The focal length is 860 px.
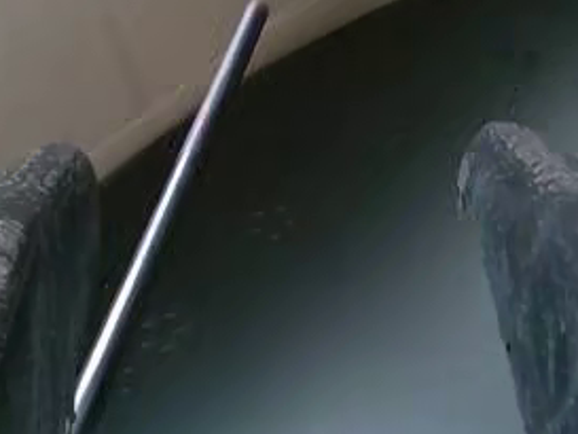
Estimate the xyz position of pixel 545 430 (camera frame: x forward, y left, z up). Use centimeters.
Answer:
(8.8, -2.4, -2.0)

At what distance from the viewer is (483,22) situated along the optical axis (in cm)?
33.3

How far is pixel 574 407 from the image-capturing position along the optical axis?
7.9cm

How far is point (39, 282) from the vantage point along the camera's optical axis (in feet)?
0.24

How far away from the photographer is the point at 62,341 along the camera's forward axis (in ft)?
0.27

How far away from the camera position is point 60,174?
0.09 metres

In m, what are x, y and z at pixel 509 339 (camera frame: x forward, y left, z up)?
(0.099, -0.024, -0.013)

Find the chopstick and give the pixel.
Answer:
(172, 195)

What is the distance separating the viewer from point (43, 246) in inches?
2.89

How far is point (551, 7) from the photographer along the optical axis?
1.073 feet

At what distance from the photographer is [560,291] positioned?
8.0 centimetres
